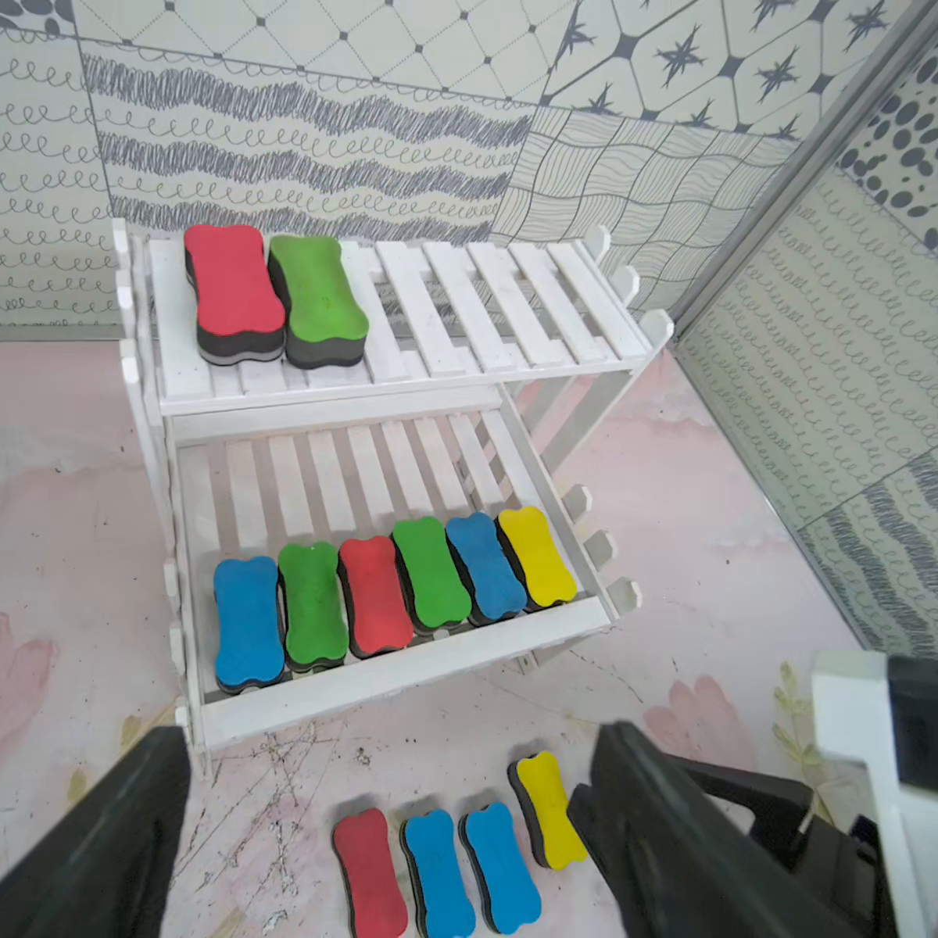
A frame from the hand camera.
Operator: how far from the whiteboard erasers are the gripper tips right now
(1) 542 millimetres
(2) 122 millimetres
(3) 257 millimetres
(4) 58 millimetres
Robot: (3)
Operator: How far past the fingertips, in the pointing direction, is the green eraser near (320, 295)?
(1) 2005 millimetres
(2) 420 millimetres
(3) 192 millimetres
(4) 918 millimetres
Robot: (3)
Operator: What forward distance along the approach axis separates the fingertips from the red eraser near (231, 281)?
(1) 293 millimetres
(2) 187 millimetres
Robot: (2)
Operator: Is the red eraser near (231, 281) leftward or rightward of the gripper?
(1) right
(2) left
Robot: (2)
Operator: To center the green eraser near (320, 295) on the gripper's axis, what sideways and vertical motion is required?
(1) 33 millimetres left, 39 millimetres up
(2) 33 millimetres right, 39 millimetres down
(3) 33 millimetres left, 39 millimetres down
(4) 33 millimetres right, 39 millimetres up
Robot: (1)
Operator: wrist view, fingers at the red eraser near (231, 281), up or down?
(1) up
(2) down
Robot: (1)
